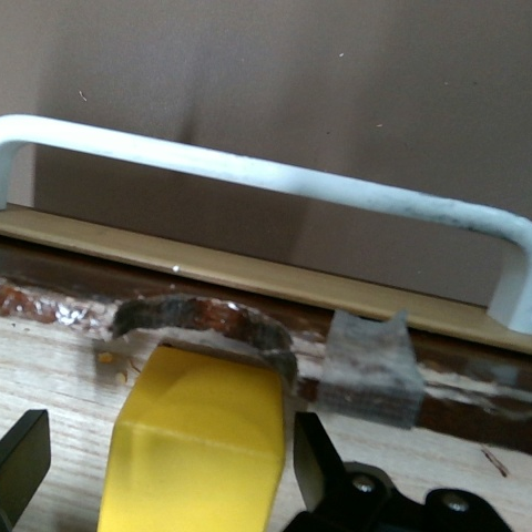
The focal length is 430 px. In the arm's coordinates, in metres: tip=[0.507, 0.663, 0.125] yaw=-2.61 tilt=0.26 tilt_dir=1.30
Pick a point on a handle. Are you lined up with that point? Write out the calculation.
Handle: pixel (268, 178)
Spot straight below the gripper: (176, 423)
Error right in the picture: about 0.033 m
Error up in the picture: about 0.094 m
Picture right, in the arm's axes = (cos(yaw), sin(yaw)) = (cos(-2.61), sin(-2.61)) = (-0.862, -0.507)
Picture up, in the arm's axes = (-sin(yaw), cos(yaw)) = (0.507, -0.862)
Move = error right * picture right + error up * picture up = 0.033 * (-0.862, -0.507) + 0.094 * (0.507, -0.862) = (0.019, -0.098) m
Goal = tip + move = (0.507, 0.663) + (0.019, -0.098) = (0.526, 0.565) m
Distance to move = sqrt(0.019^2 + (-0.098)^2) = 0.100 m
Lined up (within 0.02 m)? 0.100 >= 0.02, so no
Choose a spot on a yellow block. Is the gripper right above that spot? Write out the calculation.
Yellow block: pixel (196, 444)
Spot straight below the gripper: (176, 423)
Error right in the picture: about 0.016 m
Error up in the picture: about 0.023 m (measured in the arm's xy plane; from this camera angle, the point appears below the landing spot)
Picture right, in the arm's axes = (cos(yaw), sin(yaw)) = (cos(-2.61), sin(-2.61)) = (-0.862, -0.507)
Picture up, in the arm's axes = (-sin(yaw), cos(yaw)) = (0.507, -0.862)
Move = error right * picture right + error up * picture up = 0.016 * (-0.862, -0.507) + 0.023 * (0.507, -0.862) = (-0.002, -0.028) m
Goal = tip + move = (0.507, 0.663) + (-0.002, -0.028) = (0.505, 0.635) m
Distance to move = sqrt((-0.002)^2 + (-0.028)^2) = 0.028 m
Lined up (within 0.02 m)? 0.028 >= 0.02, so no
